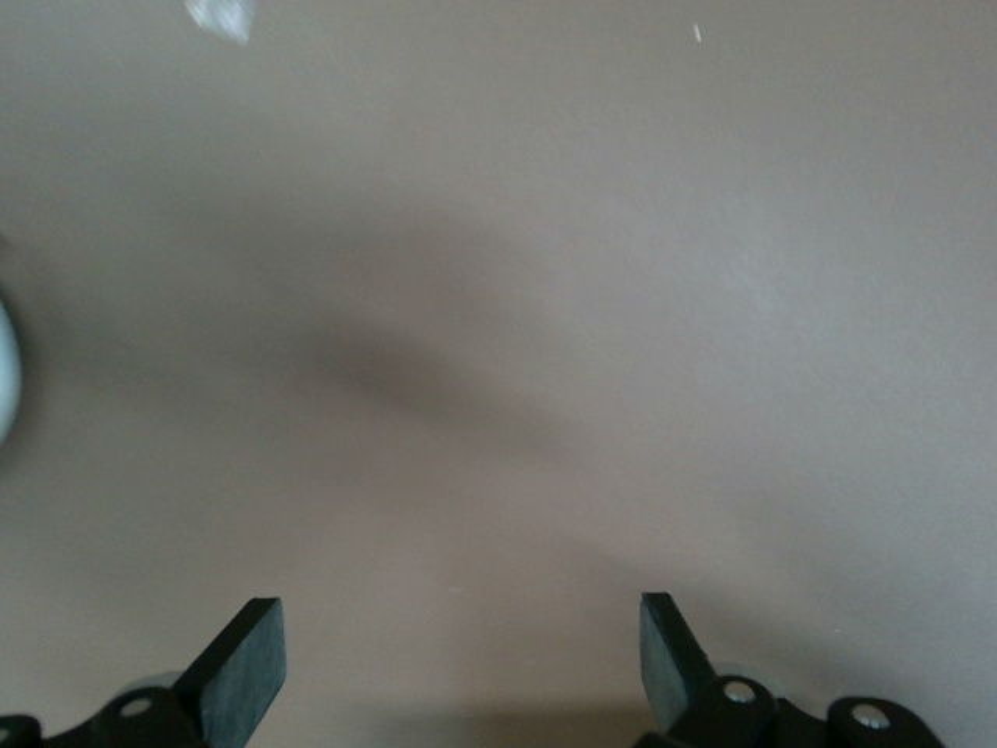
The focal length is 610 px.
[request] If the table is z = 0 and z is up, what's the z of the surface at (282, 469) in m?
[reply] 0.000 metres
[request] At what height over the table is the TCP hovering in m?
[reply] 0.155 metres
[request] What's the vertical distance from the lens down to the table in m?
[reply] 0.300 metres
